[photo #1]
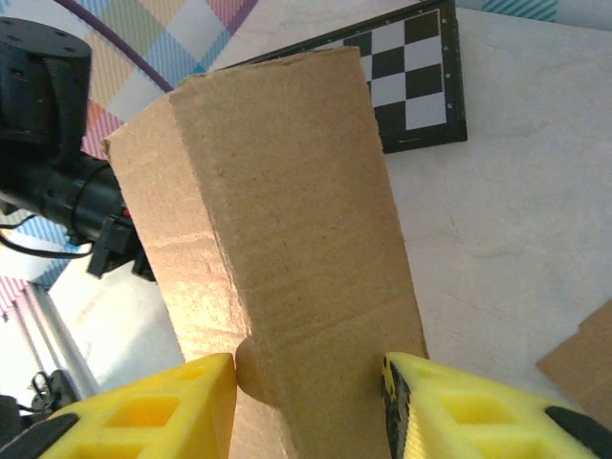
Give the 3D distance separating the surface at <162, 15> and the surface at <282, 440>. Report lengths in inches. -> 28.5 inches
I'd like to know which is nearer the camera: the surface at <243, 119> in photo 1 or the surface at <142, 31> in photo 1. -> The surface at <243, 119> in photo 1
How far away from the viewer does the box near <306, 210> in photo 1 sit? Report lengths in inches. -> 3.4 inches
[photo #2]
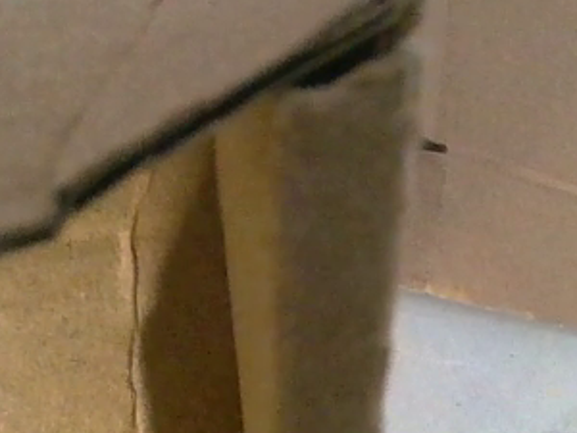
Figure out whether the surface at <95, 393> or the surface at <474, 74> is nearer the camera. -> The surface at <95, 393>
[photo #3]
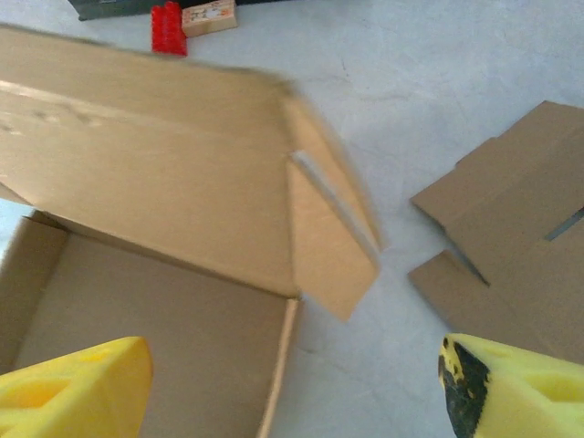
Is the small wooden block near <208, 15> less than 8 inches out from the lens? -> No
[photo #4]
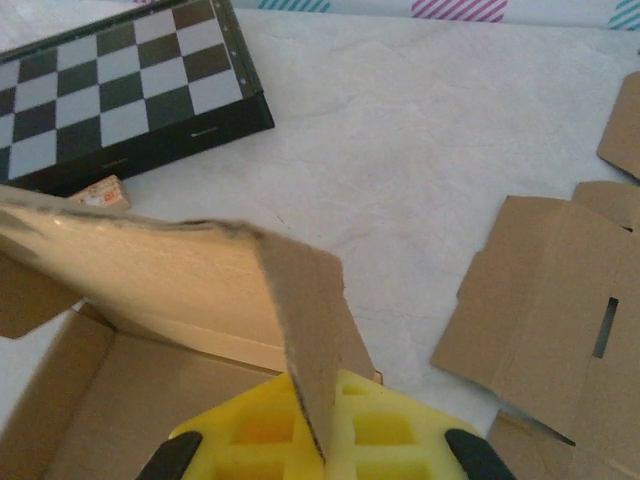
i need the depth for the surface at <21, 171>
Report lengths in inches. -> 12.4 inches
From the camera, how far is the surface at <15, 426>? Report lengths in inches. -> 8.7 inches
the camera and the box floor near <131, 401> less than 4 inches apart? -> No
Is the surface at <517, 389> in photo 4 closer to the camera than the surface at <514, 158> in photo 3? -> Yes
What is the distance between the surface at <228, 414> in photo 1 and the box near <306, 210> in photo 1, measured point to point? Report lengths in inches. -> 2.0 inches
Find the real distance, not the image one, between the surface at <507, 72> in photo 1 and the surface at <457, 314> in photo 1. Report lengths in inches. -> 11.0 inches
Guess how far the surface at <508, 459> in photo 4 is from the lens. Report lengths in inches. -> 8.3 inches
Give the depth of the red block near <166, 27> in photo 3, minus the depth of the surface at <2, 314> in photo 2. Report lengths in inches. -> 9.6 inches
